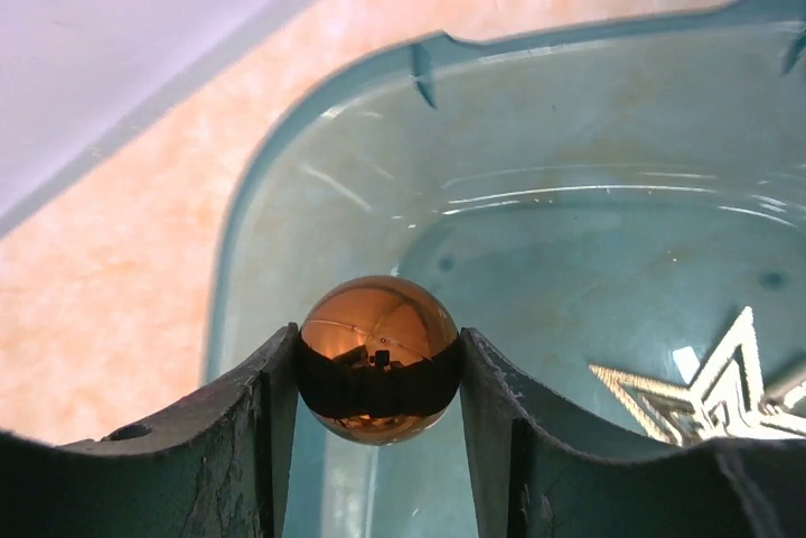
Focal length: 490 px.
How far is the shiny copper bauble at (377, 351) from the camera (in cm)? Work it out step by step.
Actual size: about 4.4 cm
Edge pixels: (377, 277), (377, 444)
Size in pixels = 444 - 277 = 167 px
Distance from the camera = focal length * actual size / size in pixels = 490 * 4.4 / 167 = 12.9 cm
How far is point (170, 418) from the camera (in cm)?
8.0
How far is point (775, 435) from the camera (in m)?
0.17
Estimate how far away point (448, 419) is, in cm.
22.6
